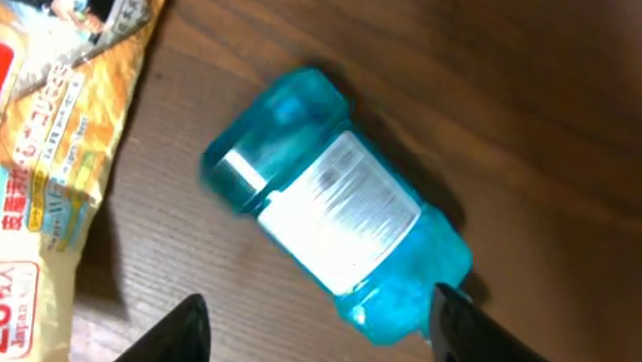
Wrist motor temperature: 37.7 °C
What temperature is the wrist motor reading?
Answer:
The wrist motor is reading 37.7 °C.
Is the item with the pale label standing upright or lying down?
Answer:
It is lying down on its side.
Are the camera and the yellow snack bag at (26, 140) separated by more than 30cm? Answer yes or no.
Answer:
no
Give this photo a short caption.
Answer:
Teal bottle beside a colorful packet
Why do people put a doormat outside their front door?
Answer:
People use a doormat so that visitors can wipe dirt and water off their shoes before coming in.
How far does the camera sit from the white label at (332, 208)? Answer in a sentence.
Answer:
That's 16.5cm.
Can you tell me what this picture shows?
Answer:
A shiny blue-green bottle with a whitish label rests on a brown wooden surface, with a yellow printed packet at the left and dark gripper tips at the bottom.
